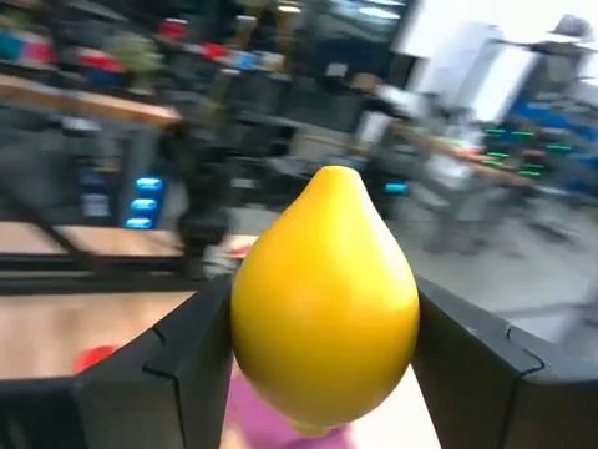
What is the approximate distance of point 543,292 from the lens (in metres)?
3.64

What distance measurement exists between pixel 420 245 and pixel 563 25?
106.89 inches

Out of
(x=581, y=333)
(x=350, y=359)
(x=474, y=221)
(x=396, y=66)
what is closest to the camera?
(x=350, y=359)

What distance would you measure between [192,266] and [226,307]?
0.62 meters

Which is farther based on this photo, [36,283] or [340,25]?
[340,25]

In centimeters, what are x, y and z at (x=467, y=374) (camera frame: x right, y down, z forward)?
(3.0, 2.7, 7.2)

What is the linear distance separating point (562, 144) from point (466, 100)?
106.9cm

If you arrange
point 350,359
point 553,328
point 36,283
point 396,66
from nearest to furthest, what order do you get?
1. point 350,359
2. point 36,283
3. point 553,328
4. point 396,66

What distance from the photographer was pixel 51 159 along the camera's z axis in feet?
7.57

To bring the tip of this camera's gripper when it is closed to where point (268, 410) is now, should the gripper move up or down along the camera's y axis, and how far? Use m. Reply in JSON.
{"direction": "down", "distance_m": 0.217}

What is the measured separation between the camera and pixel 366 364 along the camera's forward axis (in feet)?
0.27

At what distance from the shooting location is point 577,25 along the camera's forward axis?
4.04m

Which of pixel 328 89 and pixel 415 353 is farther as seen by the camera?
pixel 328 89

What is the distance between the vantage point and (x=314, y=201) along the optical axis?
3.53 inches

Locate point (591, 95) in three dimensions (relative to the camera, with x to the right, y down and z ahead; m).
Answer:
(2.952, -1.304, 4.134)

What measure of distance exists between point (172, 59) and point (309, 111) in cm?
166.5

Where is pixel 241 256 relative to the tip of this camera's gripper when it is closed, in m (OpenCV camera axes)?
(-0.121, 0.044, 0.682)

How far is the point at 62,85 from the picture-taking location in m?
1.37

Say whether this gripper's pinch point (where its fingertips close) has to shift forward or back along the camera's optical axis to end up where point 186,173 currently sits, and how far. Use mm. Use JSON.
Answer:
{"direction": "forward", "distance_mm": 538}

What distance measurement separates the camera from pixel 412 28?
451.8 centimetres

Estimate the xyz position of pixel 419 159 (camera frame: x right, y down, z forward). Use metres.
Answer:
(1.202, -0.657, 4.100)

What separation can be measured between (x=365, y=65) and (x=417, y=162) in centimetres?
141.8

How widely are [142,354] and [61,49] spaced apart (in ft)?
5.29

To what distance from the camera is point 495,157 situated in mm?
3951

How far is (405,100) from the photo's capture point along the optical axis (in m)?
4.49

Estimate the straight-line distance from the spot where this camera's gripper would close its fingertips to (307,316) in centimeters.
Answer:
2.9

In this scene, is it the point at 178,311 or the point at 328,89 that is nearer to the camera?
the point at 178,311
